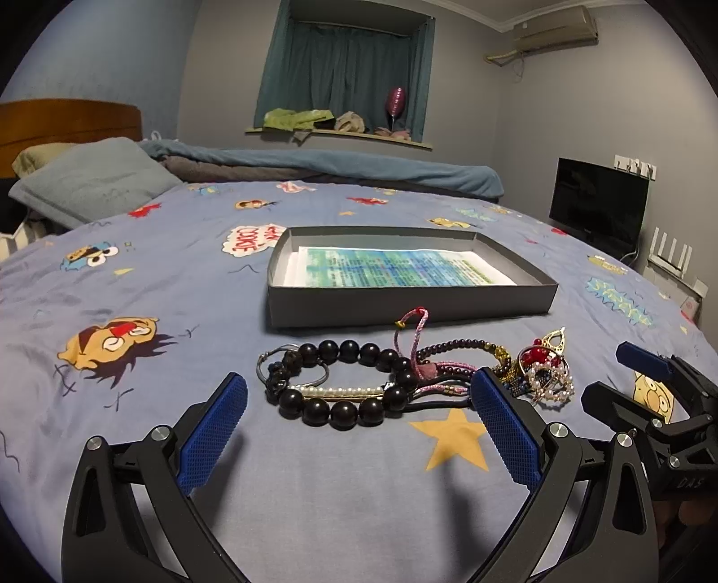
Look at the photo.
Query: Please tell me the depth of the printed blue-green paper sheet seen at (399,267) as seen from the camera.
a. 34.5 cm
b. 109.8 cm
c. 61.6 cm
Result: a
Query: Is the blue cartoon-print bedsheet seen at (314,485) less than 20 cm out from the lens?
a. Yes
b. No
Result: a
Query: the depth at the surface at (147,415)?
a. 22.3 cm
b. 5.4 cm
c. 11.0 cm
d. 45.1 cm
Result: c
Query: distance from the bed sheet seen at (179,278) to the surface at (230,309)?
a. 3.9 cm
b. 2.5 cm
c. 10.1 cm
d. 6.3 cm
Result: c
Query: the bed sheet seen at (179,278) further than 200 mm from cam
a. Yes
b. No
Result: a
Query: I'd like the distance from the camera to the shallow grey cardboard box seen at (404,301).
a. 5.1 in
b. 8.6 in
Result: b
